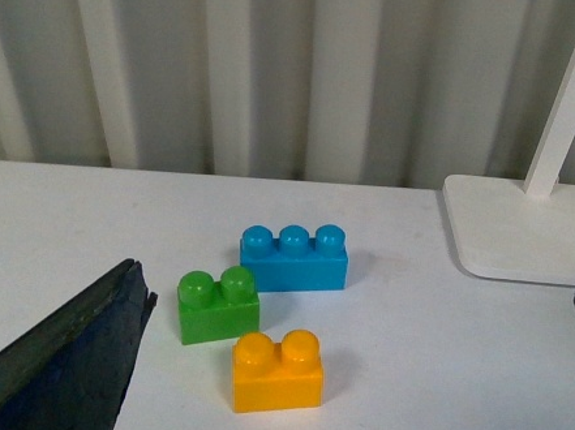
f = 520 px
Question: Relative to the green brick at <218, 306>, is the gripper positioned on the left or the right in this image? Return JSON.
Answer: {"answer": "right"}

Question: Does the distance from the fingertips to the yellow block at <278, 374>, in a straight line, come to more than 72 cm? Return JSON.
Answer: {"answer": false}

Question: To get the yellow block at <278, 374> to the green brick at <218, 306>, which way does it have to go in the frame: down or up? Return JSON.
Answer: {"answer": "up"}

Question: i'm wondering: would 60 cm forward leave the fingertips short of the green brick at <218, 306>? Return JSON.
Answer: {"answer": false}

